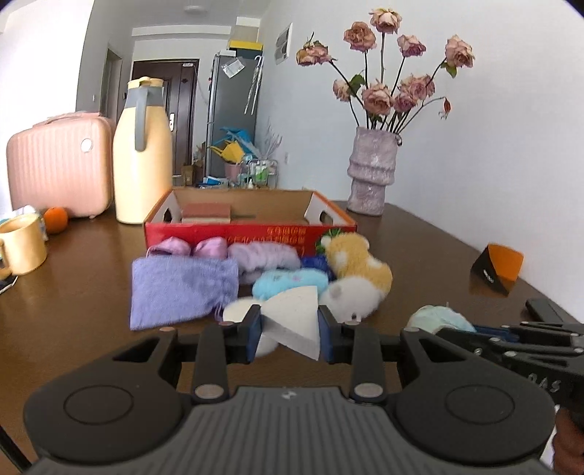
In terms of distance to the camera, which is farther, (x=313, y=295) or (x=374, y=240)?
(x=374, y=240)

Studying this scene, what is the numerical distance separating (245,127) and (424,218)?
2638mm

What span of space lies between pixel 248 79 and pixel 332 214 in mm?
2854

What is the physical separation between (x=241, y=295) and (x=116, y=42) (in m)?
4.100

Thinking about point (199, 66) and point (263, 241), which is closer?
point (263, 241)

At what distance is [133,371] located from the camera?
0.199 ft

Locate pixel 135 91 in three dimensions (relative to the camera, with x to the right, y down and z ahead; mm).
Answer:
(-311, -307, 419)

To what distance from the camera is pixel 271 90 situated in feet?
7.689

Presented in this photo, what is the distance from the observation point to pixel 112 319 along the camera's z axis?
25.9cm

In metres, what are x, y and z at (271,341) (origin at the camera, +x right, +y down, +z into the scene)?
(-0.019, 0.091, 0.246)

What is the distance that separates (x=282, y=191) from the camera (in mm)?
605

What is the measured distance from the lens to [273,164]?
217.2 cm

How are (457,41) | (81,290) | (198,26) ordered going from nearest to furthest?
(81,290) < (457,41) < (198,26)

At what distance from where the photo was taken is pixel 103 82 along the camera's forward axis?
2.492 meters

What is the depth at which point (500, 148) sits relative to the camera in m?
0.500

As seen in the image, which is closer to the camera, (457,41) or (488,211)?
(457,41)

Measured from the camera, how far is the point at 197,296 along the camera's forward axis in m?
0.283

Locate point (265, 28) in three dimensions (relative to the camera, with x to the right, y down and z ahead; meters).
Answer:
(-0.301, -2.583, 2.496)

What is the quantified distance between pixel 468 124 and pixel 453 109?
7.4cm

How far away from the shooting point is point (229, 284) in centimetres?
31.1

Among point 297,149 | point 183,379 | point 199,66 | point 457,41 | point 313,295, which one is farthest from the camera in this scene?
point 199,66

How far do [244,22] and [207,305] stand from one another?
3994mm

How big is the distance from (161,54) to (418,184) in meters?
4.686
